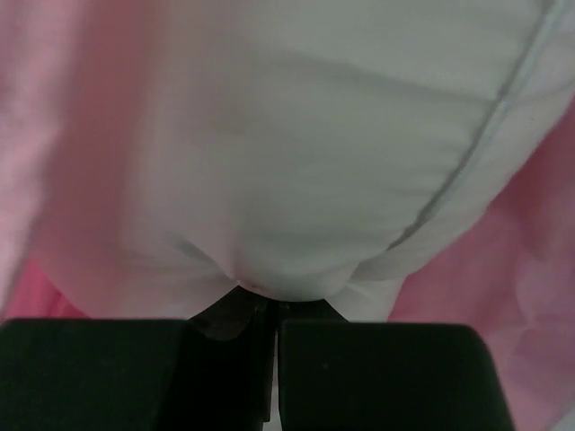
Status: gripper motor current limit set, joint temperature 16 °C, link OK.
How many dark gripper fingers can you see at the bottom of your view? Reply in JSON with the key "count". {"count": 2}
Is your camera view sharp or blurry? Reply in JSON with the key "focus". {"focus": "blurry"}
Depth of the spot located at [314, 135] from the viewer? 0.080 m
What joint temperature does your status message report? 16 °C
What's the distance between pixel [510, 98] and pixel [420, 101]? 0.022 m
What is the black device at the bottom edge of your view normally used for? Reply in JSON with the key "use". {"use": "gripping and holding objects"}
